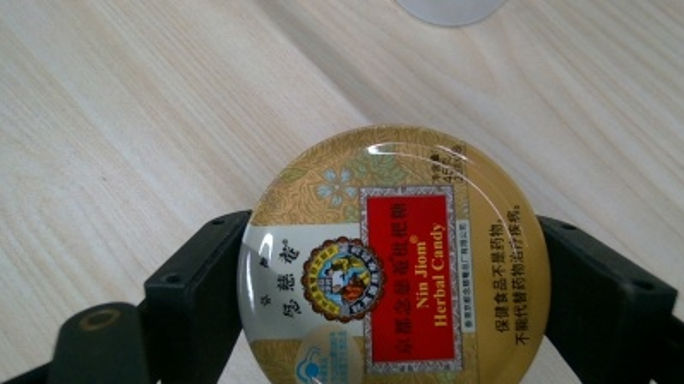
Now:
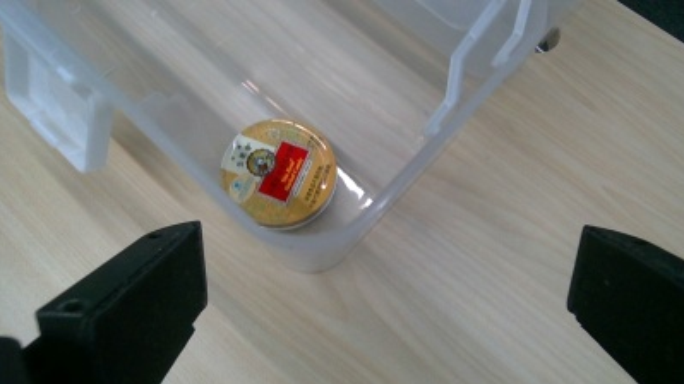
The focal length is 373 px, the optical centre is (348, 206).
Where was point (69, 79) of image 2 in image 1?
out of view
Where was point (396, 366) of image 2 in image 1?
[562, 160]
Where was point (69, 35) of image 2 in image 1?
out of view
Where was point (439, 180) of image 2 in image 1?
out of view
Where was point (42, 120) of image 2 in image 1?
out of view
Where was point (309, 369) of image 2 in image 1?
hidden
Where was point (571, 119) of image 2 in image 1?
out of view
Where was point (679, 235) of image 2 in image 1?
out of view
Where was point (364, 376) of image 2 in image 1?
[515, 168]
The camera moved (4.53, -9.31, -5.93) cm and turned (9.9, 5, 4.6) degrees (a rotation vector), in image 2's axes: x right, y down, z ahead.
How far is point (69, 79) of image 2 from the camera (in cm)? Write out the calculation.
Same point in image 1: out of view, so can't triangulate
Estimated depth ≈ 15.3 cm
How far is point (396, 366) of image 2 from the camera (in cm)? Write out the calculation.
Same point in image 1: (562, 160)
Lens distortion: small
With the camera's turn undone = (562, 160) rotated by (-9.9, -5, -4.6) degrees = (517, 210)
Shift in y = 210 - 366 = -156 px
Pixels from centre = 210 - 206 = 4 px
Depth = (focal length * move down - pixels from centre * move ahead) / shift = (373 * (-9.31) - 4 * (-5.93)) / (-156) = (-3472.63 - (-23.72)) / (-156) = -3448.91 / (-156) = 22.1 cm
